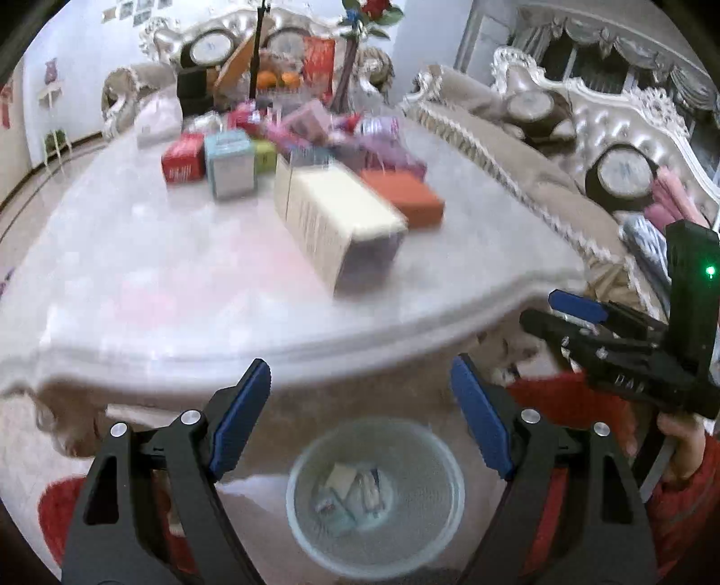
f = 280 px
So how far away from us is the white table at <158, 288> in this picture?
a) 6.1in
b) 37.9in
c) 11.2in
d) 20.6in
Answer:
a)
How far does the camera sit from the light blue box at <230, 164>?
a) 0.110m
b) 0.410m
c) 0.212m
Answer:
c)
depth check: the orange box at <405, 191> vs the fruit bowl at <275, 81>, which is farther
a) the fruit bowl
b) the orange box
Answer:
a)
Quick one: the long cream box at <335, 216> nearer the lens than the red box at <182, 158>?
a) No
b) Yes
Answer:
b)
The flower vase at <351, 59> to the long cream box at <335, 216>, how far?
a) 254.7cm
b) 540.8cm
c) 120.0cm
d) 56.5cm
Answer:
d)
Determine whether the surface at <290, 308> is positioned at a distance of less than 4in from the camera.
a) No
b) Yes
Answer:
a)
